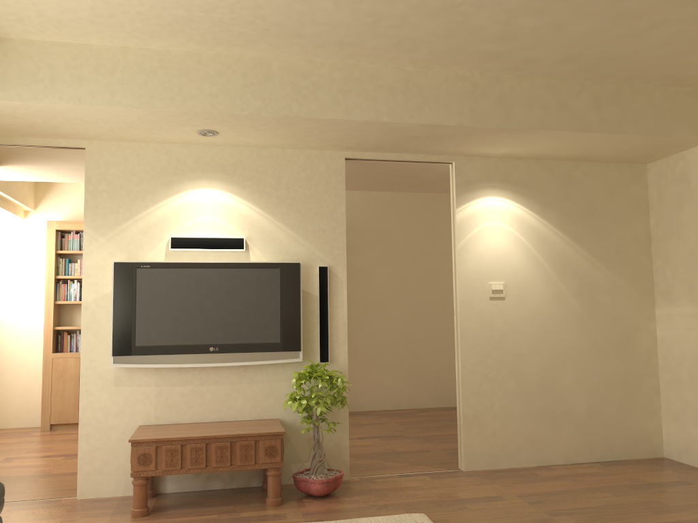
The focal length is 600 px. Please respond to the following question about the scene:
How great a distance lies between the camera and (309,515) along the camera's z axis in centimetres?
387

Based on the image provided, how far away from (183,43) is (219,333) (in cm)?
202

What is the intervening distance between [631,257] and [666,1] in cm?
256

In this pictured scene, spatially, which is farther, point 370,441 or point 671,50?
point 370,441

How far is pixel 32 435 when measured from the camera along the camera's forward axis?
6.67 metres

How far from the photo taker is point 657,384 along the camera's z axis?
5.32 metres

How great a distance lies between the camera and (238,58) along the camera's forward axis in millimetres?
3998

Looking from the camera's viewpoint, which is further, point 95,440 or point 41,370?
point 41,370

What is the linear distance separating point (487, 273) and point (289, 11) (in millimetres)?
2693

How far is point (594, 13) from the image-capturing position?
3.52 m

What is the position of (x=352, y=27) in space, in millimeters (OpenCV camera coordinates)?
(23, -1412, 3644)

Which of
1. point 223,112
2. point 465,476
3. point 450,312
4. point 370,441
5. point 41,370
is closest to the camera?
point 223,112

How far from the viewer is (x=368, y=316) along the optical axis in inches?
321

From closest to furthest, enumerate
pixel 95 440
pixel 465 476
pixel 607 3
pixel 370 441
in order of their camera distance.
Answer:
pixel 607 3
pixel 95 440
pixel 465 476
pixel 370 441

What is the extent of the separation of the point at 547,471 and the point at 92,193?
4.14 metres

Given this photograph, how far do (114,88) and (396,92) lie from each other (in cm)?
185

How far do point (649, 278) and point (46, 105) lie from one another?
498 cm

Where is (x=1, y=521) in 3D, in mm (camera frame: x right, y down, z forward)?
(-1383, 1036, 2402)

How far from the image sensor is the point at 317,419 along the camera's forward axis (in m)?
4.62

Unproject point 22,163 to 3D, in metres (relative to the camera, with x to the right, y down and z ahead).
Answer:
(-2.78, -0.83, 5.16)

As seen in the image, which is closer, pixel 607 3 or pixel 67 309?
pixel 607 3

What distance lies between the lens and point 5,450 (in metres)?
5.92

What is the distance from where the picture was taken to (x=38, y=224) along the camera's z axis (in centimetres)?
740
